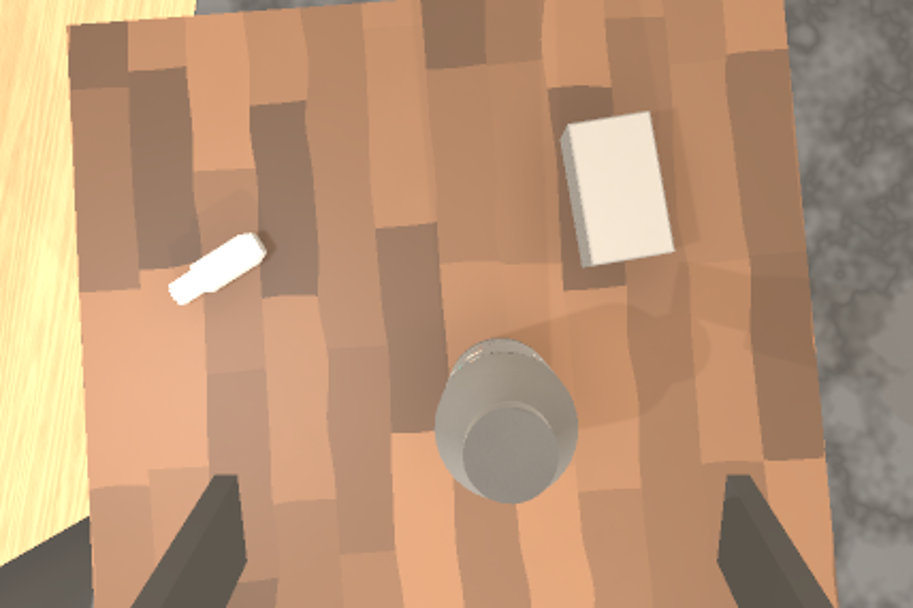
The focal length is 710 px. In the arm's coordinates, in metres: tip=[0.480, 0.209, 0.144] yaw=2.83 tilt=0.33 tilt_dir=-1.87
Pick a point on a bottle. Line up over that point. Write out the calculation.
Bottle: at (506, 432)
Spot straight below the gripper: (482, 424)
Offset right in the picture ≈ 0.007 m
Offset up in the picture ≈ -0.002 m
Picture right, in the arm's axes = (cos(yaw), sin(yaw)) = (cos(2.83), sin(2.83)) = (-0.952, 0.307)
Picture up, in the arm's axes = (-sin(yaw), cos(yaw)) = (-0.307, -0.952)
Move = offset right · picture right + offset up · picture up = 0.007 · (-0.952, 0.307) + (-0.002) · (-0.307, -0.952) = (-0.006, 0.004) m
New position = tip + move = (0.480, 0.209) + (-0.006, 0.004) = (0.474, 0.213) m
Length of the move = √((-0.006)² + 0.004²) = 0.007 m
Lined up before the move (within 0.02 m)? 0.007 < 0.02, so yes
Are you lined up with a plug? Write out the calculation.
Plug: at (218, 267)
Spot straight below the gripper: (482, 424)
Offset right in the picture ≈ -0.134 m
Offset up in the picture ≈ 0.054 m
Picture right, in the arm's axes = (cos(yaw), sin(yaw)) = (cos(2.83), sin(2.83)) = (-0.952, 0.307)
Picture up, in the arm's axes = (-sin(yaw), cos(yaw)) = (-0.307, -0.952)
Move = offset right · picture right + offset up · picture up = -0.134 · (-0.952, 0.307) + 0.054 · (-0.307, -0.952) = (0.111, -0.093) m
New position = tip + move = (0.480, 0.209) + (0.111, -0.093) = (0.591, 0.116) m
Length of the move = √(0.111² + (-0.093)²) = 0.145 m
Lined up (within 0.02 m)? 0.145 ≥ 0.02, so no
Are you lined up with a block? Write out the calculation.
Block: at (617, 188)
Spot straight below the gripper: (482, 424)
Offset right in the picture ≈ 0.063 m
Offset up in the picture ≈ 0.089 m
Picture right, in the arm's axes = (cos(yaw), sin(yaw)) = (cos(2.83), sin(2.83)) = (-0.952, 0.307)
Picture up, in the arm's axes = (-sin(yaw), cos(yaw)) = (-0.307, -0.952)
Move = offset right · picture right + offset up · picture up = 0.063 · (-0.952, 0.307) + 0.089 · (-0.307, -0.952) = (-0.087, -0.065) m
New position = tip + move = (0.480, 0.209) + (-0.087, -0.065) = (0.393, 0.144) m
Length of the move = √((-0.087)² + (-0.065)²) = 0.109 m
Lined up (within 0.02 m)? 0.109 ≥ 0.02, so no
